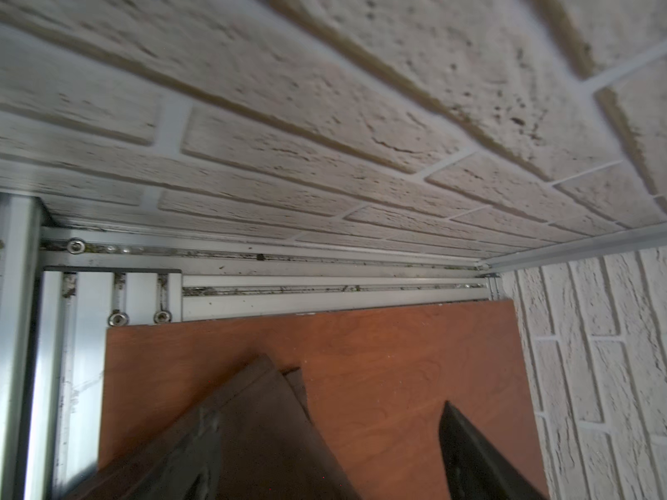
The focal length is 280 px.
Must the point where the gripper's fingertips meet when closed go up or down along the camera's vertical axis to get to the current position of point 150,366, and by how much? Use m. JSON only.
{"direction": "down", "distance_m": 0.026}

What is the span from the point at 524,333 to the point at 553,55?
629 mm

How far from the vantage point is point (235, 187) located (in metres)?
0.191

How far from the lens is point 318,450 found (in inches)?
10.10

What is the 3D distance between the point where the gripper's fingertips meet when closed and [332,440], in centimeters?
22.2

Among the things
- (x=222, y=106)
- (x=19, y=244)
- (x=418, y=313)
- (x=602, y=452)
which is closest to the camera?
(x=222, y=106)

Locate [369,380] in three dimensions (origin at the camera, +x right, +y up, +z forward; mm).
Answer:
(42, -142, 322)

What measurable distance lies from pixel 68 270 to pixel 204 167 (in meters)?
0.136

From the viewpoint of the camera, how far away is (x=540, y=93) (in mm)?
125

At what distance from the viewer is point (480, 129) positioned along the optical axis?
0.147 meters

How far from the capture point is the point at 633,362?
46.9 centimetres

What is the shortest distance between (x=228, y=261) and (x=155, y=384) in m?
0.115

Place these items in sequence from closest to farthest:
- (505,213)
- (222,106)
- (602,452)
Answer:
(222,106)
(505,213)
(602,452)

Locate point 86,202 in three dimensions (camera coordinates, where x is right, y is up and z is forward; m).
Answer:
(-0.168, 0.030, 0.192)

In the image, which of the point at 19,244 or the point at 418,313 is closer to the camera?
the point at 19,244

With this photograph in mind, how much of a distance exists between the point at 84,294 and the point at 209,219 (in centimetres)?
10.0

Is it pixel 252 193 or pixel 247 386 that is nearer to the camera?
pixel 252 193

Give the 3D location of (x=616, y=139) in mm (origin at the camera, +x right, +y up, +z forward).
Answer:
(169, 62, 170)

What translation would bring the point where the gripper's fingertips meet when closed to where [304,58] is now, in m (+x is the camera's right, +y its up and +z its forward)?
(-0.010, 0.114, 0.004)

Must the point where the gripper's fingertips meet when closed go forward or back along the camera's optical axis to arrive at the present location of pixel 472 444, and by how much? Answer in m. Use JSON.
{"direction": "back", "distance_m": 0.022}

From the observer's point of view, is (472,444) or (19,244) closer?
(472,444)

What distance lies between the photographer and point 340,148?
15.4 centimetres

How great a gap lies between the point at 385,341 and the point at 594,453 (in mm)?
497

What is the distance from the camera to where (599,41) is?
10.2 cm

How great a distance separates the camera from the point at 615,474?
47.8 centimetres

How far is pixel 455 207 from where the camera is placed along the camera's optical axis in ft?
0.862

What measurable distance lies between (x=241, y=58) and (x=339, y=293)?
0.908ft
